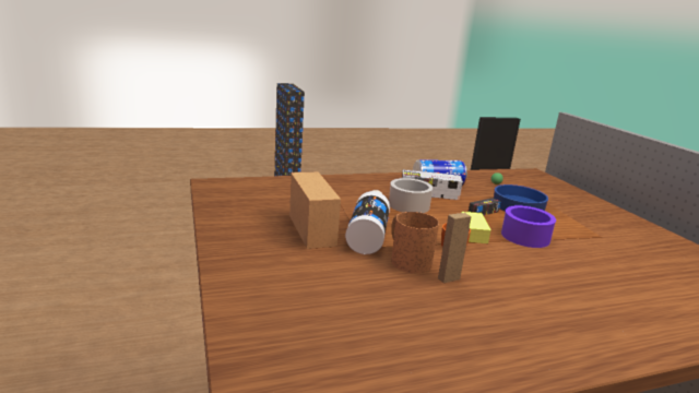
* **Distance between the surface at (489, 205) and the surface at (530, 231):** 0.154 meters
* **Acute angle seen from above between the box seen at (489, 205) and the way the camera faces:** 55 degrees
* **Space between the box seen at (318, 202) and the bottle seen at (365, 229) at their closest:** 0.015 meters
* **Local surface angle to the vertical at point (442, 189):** 0 degrees
